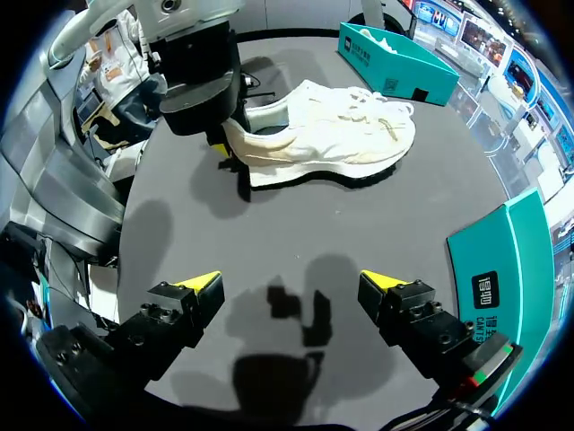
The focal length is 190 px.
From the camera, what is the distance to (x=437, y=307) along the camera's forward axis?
5.7cm

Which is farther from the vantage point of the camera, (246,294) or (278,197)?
(278,197)

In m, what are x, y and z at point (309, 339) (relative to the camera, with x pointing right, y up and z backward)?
(0.025, -0.174, -0.204)

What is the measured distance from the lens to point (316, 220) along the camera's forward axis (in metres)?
0.27

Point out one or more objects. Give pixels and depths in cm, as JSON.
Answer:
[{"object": "white shoe", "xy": [332, 135], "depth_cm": 25.1}]

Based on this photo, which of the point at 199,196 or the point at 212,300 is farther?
the point at 199,196

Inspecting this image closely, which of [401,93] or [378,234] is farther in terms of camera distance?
[401,93]

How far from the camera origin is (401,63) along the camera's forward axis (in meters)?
0.31

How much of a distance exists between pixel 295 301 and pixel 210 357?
0.16 m

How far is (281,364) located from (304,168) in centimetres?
27.9

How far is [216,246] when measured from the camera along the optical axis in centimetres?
26.2

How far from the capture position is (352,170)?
0.27 meters

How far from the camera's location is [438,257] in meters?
0.24

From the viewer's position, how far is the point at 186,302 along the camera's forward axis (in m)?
0.07

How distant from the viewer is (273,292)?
9.20 inches

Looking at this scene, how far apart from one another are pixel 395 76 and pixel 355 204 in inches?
14.97

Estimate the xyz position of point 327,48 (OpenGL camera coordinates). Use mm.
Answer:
(156, 673, -590)

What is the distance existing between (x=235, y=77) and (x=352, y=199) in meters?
0.23
